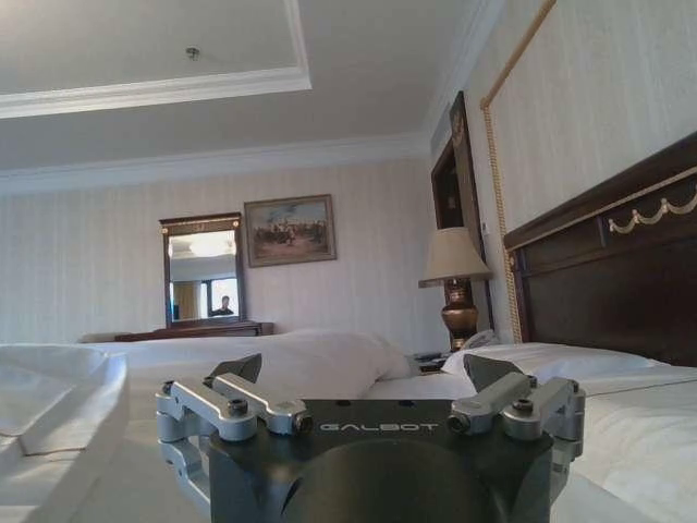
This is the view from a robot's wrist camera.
1. Tell which is farther away: point (480, 341) or point (530, 61).
point (480, 341)
2. What's the camera depth reading for point (109, 324)? Use feet. Number only.
12.3
3. Estimate the true distance between point (277, 125) and point (560, 205). Use feet. Number only.
8.4
4. Quick one: depth of point (560, 205)? Use feet. Number only.
5.0
5. Distance from camera to point (426, 259) minus distance to point (494, 82): what is it? Use feet. Number only.
5.3
6. How far is point (277, 125) from where the picture was taken? Use feet. Number only.
11.5
